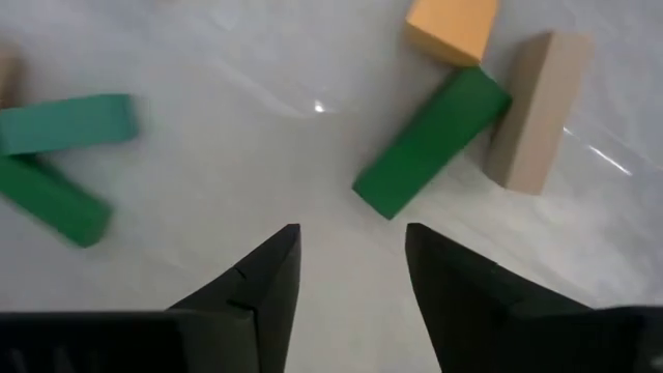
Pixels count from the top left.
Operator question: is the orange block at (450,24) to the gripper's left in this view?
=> no
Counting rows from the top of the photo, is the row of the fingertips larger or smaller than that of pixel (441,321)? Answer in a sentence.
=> The row number is smaller for the fingertips.
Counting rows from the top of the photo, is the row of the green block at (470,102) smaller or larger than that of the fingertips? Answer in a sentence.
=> The row number is smaller for the green block at (470,102).
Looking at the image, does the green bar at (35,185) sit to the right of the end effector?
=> no
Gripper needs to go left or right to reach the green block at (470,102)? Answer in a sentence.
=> To line up with the green block at (470,102), the gripper must shift right.
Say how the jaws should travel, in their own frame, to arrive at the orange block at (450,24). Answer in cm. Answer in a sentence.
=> Move the gripper 3.2 cm right, 6.7 cm up and 3.5 cm forward.
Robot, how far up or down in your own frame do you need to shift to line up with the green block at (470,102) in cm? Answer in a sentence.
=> Measured in the wrist cam image, the green block at (470,102)'s vertical distance from the end effector's aim line is 3.9 cm up.
